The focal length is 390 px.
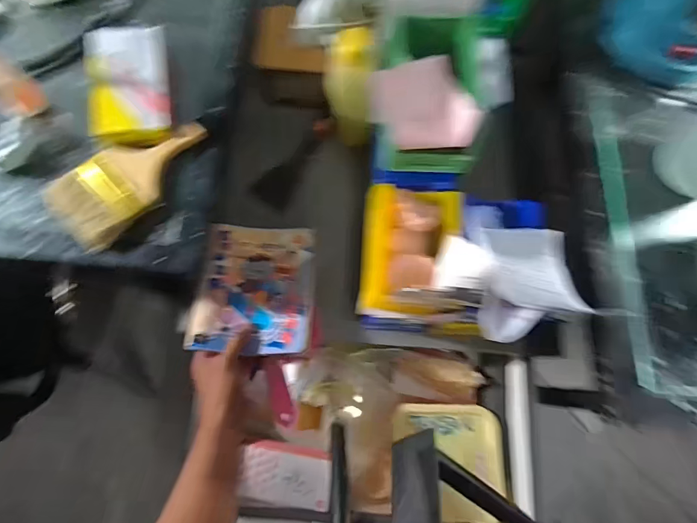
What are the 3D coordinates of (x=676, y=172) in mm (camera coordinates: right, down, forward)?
(400, -109, 503)

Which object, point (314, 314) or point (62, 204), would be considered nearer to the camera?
point (62, 204)

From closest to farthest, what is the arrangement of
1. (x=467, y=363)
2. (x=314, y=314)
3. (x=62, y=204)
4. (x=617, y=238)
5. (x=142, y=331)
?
(x=62, y=204) < (x=617, y=238) < (x=314, y=314) < (x=467, y=363) < (x=142, y=331)

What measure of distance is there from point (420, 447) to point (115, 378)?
1110mm

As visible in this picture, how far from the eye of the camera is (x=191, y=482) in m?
0.39

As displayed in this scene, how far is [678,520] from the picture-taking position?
1.12 m

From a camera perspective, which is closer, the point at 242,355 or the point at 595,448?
the point at 242,355

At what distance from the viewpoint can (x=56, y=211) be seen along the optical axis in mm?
442

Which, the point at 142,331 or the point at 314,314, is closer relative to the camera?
the point at 314,314

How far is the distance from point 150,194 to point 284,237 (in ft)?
0.70

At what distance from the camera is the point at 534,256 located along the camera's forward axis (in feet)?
1.58

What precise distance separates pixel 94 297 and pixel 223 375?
0.70 m

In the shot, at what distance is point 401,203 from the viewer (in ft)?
1.70

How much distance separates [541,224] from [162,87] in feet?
1.70

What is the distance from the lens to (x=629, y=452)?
3.817 feet

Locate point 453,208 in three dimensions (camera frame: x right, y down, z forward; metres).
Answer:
(0.132, -0.068, 0.509)

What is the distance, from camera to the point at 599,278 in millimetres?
473

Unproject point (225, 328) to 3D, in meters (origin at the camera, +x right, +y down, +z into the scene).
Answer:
(-0.175, 0.095, 0.549)

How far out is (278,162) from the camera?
747mm

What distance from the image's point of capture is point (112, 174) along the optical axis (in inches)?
17.94

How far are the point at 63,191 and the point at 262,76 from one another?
1.227 ft

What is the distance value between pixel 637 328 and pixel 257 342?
1.488 ft

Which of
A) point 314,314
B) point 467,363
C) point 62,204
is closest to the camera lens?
point 62,204
